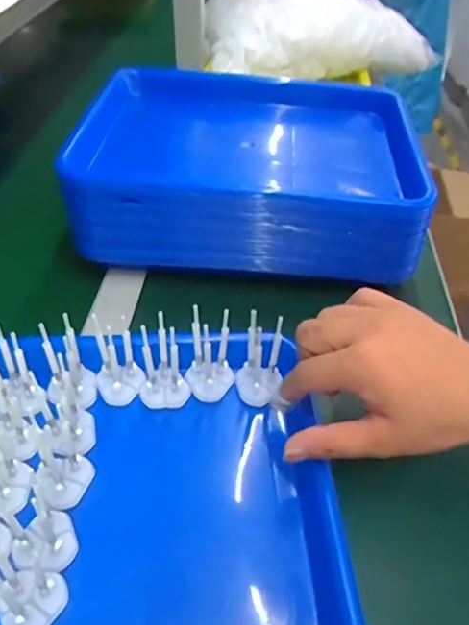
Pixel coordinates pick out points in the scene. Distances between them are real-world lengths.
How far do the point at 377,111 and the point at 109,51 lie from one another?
1.35m

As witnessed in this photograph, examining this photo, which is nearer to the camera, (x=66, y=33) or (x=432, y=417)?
(x=432, y=417)

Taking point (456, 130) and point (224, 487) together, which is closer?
point (224, 487)

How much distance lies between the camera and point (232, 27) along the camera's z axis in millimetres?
781

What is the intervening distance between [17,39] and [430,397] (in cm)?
181.2

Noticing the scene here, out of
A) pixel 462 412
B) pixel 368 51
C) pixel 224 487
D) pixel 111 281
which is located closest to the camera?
pixel 462 412

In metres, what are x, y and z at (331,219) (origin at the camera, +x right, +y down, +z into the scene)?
(0.084, -0.081, 0.466)

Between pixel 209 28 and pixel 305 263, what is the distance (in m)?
0.49

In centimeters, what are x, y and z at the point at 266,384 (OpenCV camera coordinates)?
(2.5, 5.7, 42.6)

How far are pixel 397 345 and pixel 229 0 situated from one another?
67.7 cm

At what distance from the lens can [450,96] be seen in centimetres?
239.9

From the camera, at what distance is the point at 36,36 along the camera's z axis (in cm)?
167.6

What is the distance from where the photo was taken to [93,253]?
0.50m

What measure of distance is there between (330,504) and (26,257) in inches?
25.45

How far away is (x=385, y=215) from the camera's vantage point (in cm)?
45.5

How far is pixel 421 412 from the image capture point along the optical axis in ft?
1.07

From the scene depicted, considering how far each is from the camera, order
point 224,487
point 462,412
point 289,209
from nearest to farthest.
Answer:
point 462,412 < point 224,487 < point 289,209

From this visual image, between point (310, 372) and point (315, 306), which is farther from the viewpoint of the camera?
point (315, 306)

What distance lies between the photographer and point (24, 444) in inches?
14.78

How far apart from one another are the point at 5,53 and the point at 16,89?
12.7 centimetres

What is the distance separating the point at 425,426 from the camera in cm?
32.8

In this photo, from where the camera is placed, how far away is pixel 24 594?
0.31m

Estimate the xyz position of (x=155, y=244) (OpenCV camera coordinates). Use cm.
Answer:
(-7.2, -6.2, 49.3)
